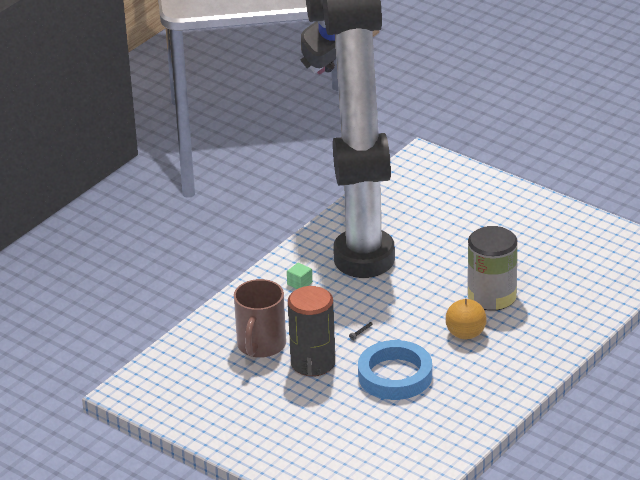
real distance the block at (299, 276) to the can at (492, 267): 1.0 feet
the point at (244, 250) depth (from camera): 16.8 feet
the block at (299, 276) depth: 11.9 feet
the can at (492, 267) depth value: 11.6 feet
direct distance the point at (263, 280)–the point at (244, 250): 5.3 feet
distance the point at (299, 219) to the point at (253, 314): 5.7 feet
